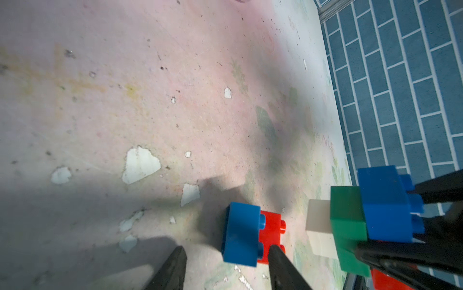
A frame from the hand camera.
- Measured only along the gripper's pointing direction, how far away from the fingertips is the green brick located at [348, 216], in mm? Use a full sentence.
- The forward offset of the green brick located at [348, 216] from the gripper's fingertips along the gripper's axis is 16 millimeters.
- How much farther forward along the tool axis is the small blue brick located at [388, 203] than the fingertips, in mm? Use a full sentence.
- To be level with the small blue brick located at [388, 203], the gripper must still advance 6 millimeters.
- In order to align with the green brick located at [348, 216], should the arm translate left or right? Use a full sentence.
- Compared with the jaws, the green brick located at [348, 216] is off to the right.
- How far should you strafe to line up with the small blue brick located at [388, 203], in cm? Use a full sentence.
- Measured left/right from the fingertips, the small blue brick located at [388, 203] sits 8.9 centimeters to the right.
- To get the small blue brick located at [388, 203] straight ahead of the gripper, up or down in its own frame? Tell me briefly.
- You'd move up.
